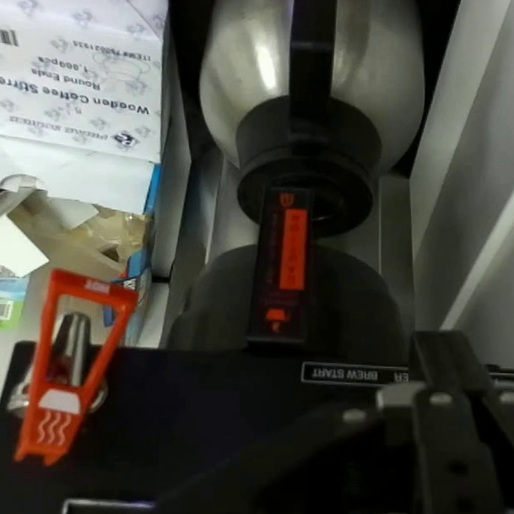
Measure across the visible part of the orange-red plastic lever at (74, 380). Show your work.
Physical size ≈ 5.7 cm
Edges: (59, 459), (94, 280)
Size in the image = √((94 − 59)² + (459 − 280)²) = 182 px
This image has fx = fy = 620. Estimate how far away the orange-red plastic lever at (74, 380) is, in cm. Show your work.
Distance = focal length × physical size / size in the image = 620 × 5.7 / 182 = 19.4 cm
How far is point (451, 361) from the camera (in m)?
0.15
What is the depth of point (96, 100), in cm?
49.6
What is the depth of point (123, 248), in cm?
72.3
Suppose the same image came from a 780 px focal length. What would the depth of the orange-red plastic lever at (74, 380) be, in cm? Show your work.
Distance = focal length × physical size / size in the image = 780 × 5.7 / 182 = 24.4 cm
